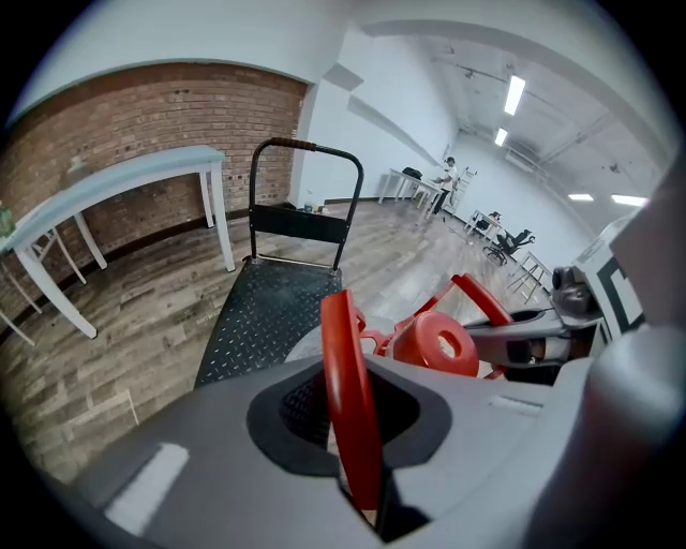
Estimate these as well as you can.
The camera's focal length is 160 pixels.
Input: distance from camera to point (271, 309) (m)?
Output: 0.70
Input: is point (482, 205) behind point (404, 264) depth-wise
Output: Yes.
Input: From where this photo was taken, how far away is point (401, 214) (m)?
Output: 2.90
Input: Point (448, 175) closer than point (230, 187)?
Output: No.
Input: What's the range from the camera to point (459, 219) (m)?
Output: 4.90
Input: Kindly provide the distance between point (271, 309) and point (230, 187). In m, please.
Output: 1.30
